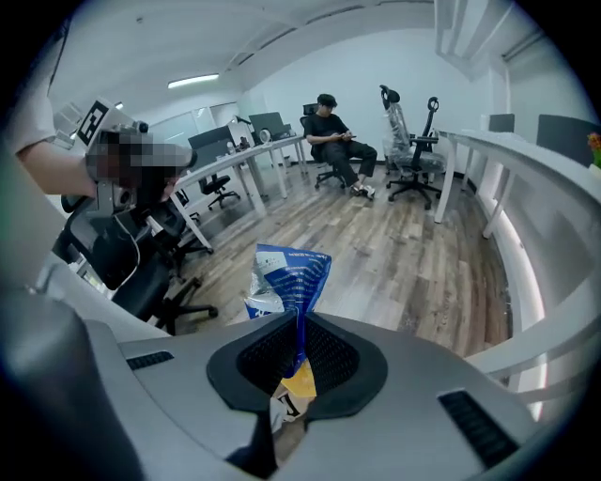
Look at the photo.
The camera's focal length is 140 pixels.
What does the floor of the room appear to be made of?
Wood or wood-look planks
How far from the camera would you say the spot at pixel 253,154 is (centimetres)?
~138.1 cm
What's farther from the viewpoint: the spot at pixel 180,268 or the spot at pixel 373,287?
the spot at pixel 180,268
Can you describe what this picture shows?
A gripper holds a crumpled blue and silver wrapper in an office with white desks and black chairs, where a person in dark clothes sits in the background.
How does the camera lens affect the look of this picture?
The wide fisheye-style lens bends straight lines and leaves the corners dark.
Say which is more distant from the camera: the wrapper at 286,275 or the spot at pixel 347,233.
the spot at pixel 347,233
